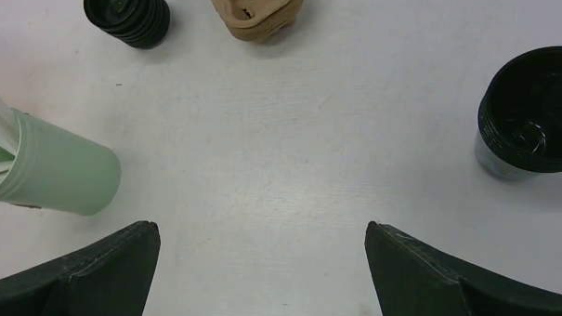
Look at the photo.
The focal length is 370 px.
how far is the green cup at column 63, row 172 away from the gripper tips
Roughly 37.1 cm.
